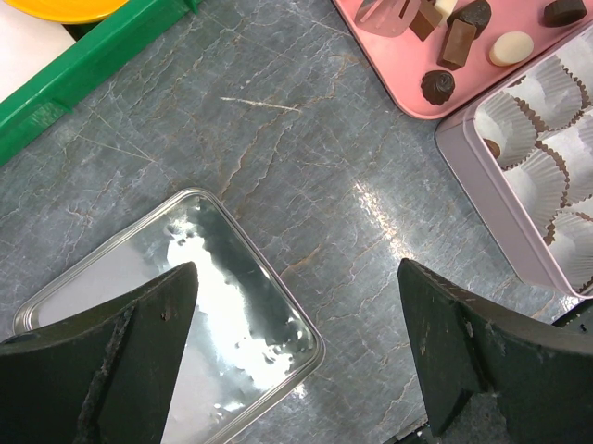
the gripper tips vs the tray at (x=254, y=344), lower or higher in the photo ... higher
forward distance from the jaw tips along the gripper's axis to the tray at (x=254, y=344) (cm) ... 3.5
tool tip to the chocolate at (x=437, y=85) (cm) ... 23.7
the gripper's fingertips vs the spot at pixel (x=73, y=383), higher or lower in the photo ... higher
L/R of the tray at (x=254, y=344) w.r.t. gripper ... left
